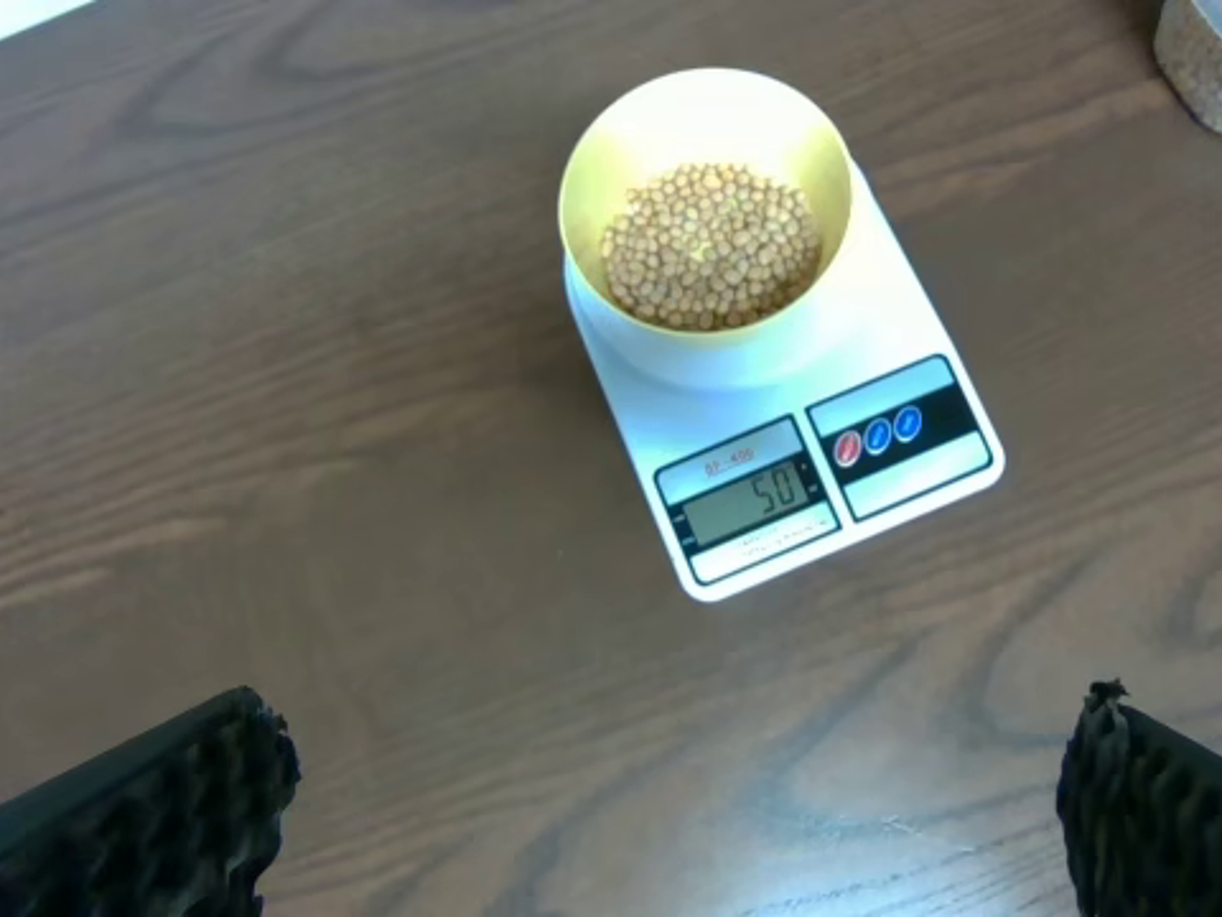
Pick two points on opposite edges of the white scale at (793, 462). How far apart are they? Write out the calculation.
Real span ≈ 15.2 cm
Edge pixels: (621, 437), (935, 311)
Apparent span = √((935 − 621)² + (437 − 311)²) = 338 px
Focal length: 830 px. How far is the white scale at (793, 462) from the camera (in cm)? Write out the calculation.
Depth = focal length × real span / apparent span = 830 × 15.2 / 338 = 37.3 cm
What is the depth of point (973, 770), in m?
0.342
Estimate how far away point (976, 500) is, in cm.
37.0
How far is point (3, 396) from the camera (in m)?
0.428
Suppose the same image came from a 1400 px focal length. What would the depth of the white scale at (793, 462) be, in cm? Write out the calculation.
Depth = focal length × real span / apparent span = 1400 × 15.2 / 338 = 63.0 cm
